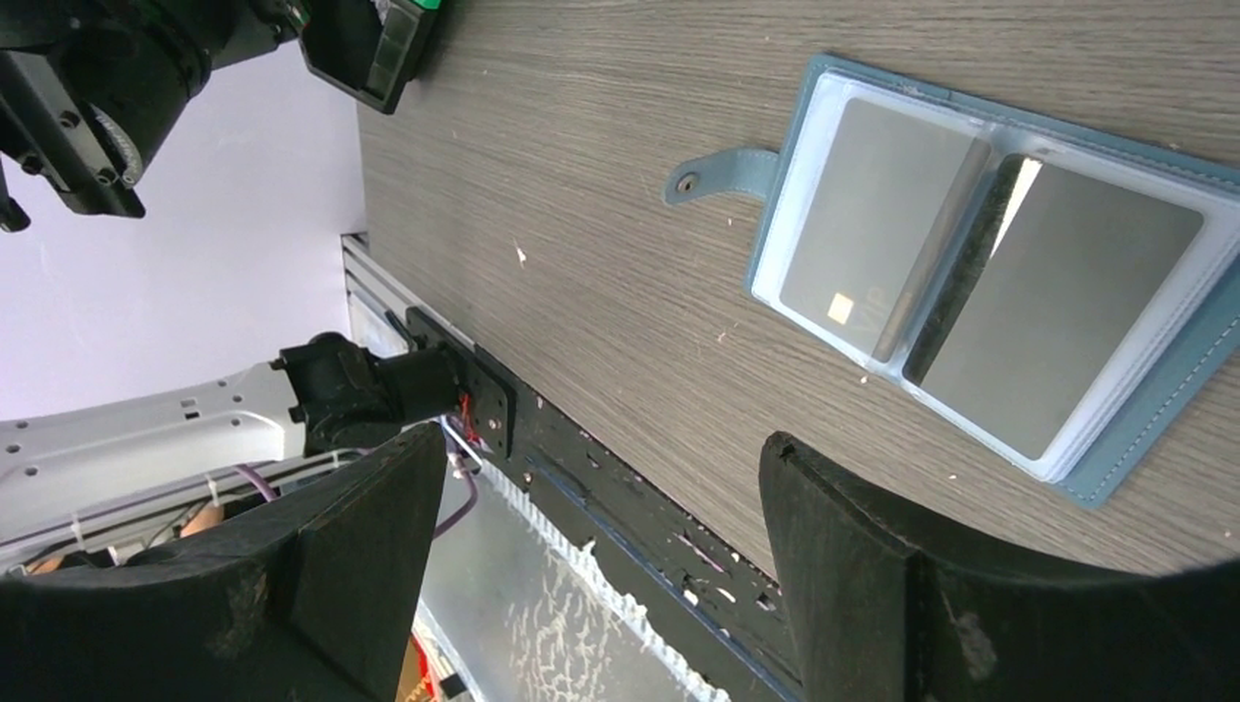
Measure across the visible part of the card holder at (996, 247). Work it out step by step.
Physical span ≈ 10.3 cm
Opposite edges: (957, 425), (1044, 117)
Apparent span = √((1044 − 957)² + (425 − 117)²) = 320 px
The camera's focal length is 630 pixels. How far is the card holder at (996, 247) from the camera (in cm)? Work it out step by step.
Distance from the camera = focal length × physical span ÷ apparent span = 630 × 10.3 ÷ 320 = 20.3 cm
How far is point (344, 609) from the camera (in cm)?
9.3
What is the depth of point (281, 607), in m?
0.076
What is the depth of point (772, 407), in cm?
30.3
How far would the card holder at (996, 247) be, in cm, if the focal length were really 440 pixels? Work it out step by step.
Distance from the camera = focal length × physical span ÷ apparent span = 440 × 10.3 ÷ 320 = 14.2 cm
